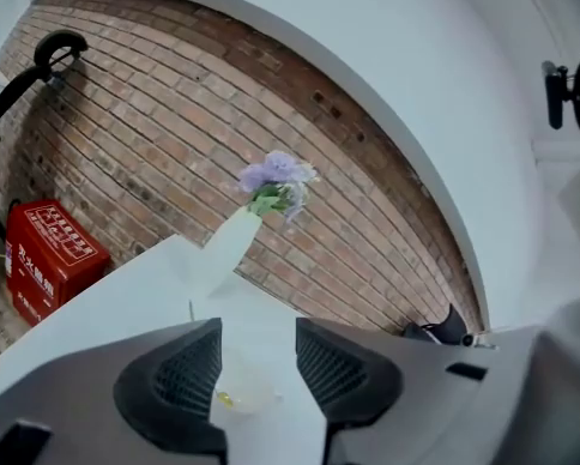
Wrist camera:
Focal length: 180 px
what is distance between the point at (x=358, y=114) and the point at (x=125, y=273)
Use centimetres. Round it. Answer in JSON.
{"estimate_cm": 79}
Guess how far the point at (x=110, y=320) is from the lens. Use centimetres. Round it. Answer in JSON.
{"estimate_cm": 16}
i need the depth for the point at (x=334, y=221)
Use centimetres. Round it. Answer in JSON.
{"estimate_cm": 62}
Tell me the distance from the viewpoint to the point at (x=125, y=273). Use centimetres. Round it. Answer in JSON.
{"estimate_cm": 24}
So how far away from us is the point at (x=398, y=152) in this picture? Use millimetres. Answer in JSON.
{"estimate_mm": 626}
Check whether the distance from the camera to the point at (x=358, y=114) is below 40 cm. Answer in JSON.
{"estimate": false}
